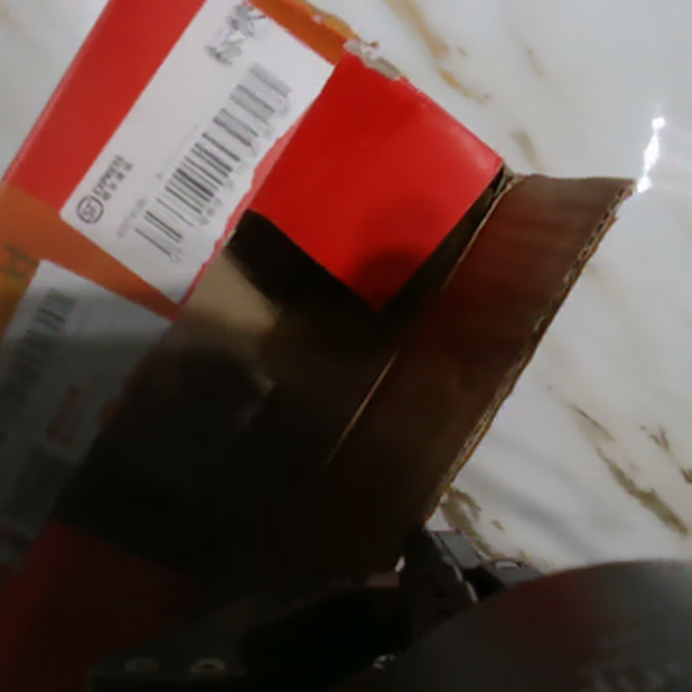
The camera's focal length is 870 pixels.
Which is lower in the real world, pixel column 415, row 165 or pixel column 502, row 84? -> pixel column 502, row 84
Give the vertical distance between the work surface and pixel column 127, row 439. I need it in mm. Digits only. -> 64
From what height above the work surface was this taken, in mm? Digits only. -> 388
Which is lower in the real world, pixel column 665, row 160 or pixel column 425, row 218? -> pixel column 665, row 160
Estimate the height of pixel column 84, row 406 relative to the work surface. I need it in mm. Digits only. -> 159
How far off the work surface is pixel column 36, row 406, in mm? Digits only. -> 156
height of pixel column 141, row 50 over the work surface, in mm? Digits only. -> 145
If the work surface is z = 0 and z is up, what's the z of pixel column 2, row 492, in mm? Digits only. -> 159
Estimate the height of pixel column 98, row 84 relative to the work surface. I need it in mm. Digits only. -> 143
